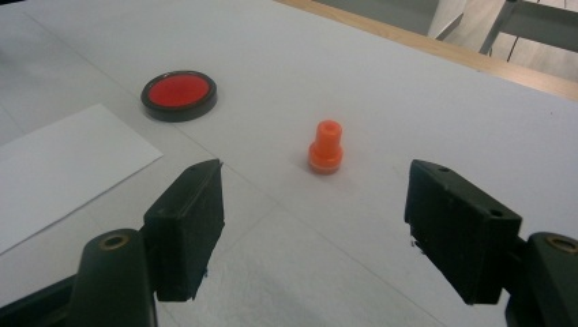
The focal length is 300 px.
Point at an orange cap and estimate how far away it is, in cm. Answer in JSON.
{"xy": [326, 151], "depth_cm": 21.6}
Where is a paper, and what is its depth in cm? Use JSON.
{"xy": [64, 162], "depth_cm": 22.9}
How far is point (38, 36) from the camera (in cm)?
37.6
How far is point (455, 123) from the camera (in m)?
0.28
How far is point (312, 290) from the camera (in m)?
0.17
